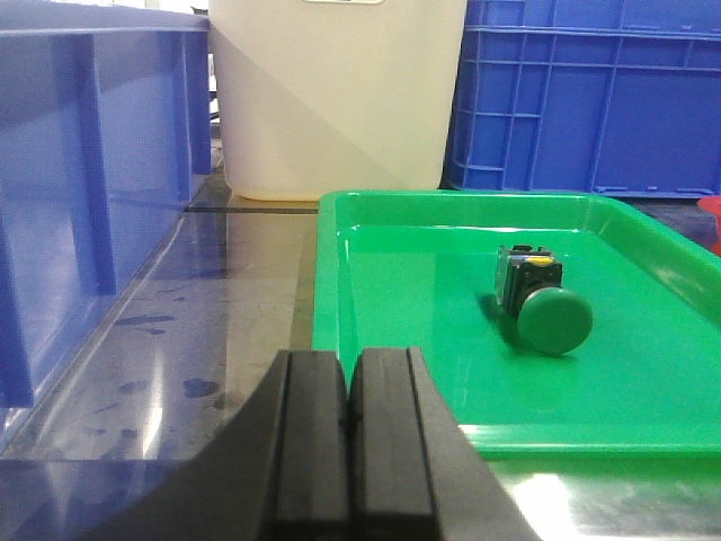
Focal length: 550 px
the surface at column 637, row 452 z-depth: 199 mm.
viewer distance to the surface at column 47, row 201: 252 mm.
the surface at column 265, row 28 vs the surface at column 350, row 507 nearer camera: The surface at column 350, row 507.
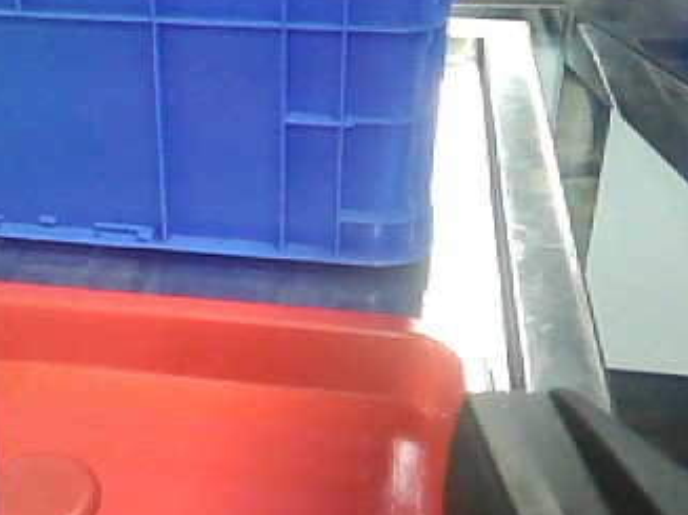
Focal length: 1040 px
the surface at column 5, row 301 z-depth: 469 mm.
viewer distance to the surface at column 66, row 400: 457 mm.
